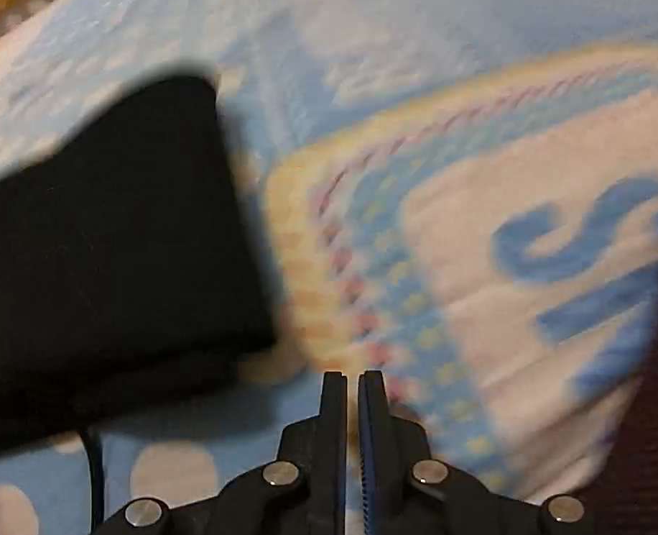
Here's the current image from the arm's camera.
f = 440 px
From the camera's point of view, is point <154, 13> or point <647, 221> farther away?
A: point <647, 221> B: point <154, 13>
B
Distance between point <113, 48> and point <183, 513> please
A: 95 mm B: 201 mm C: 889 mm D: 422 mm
D
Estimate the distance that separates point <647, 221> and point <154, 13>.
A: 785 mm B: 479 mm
B
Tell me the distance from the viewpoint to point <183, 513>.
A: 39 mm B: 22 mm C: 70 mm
C
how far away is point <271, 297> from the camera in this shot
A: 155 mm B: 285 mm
A
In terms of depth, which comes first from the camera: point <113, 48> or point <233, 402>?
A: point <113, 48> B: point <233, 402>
B
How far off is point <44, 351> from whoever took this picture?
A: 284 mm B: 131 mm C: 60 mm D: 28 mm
B
